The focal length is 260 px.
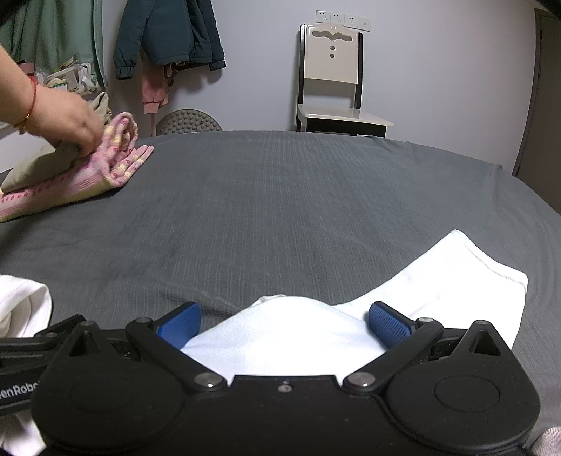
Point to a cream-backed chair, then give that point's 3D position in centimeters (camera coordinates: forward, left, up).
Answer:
(331,79), at (122.7, -25.4, 90.5)

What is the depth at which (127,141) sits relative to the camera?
11.41 inches

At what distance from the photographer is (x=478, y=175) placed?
1.286 feet

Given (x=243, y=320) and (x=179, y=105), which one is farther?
(x=179, y=105)

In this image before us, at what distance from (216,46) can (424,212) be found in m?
1.371

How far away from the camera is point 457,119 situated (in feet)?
4.607

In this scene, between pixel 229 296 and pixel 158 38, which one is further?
pixel 158 38

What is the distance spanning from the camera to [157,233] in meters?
0.204

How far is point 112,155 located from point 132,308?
0.685 feet

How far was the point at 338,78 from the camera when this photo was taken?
1.226 metres

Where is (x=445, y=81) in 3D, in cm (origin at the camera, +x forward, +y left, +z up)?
(125.4, -106.3, 107.9)

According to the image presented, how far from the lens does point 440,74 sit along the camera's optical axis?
1232 mm

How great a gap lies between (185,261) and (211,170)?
6.52 inches

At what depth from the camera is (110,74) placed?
0.882m

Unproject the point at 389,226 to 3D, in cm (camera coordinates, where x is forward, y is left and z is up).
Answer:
(22.9, -9.6, 1.6)

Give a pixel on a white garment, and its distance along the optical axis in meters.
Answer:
(290, 344), 0.101 meters

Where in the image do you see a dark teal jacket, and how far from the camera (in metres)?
[170, 35], 0.801 metres

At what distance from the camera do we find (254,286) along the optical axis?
0.542 feet

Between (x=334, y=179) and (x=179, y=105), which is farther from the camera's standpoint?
(x=179, y=105)

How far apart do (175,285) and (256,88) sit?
1480 millimetres
